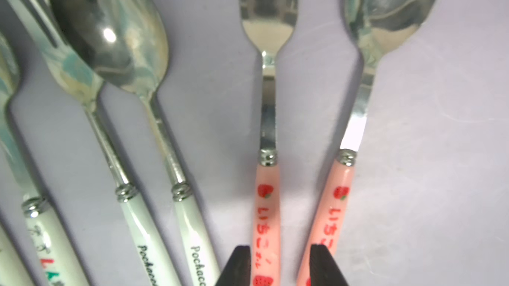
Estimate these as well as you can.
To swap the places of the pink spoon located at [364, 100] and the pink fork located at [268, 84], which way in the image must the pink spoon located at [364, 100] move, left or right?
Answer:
left
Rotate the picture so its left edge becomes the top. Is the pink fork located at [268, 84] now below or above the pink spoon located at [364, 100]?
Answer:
above
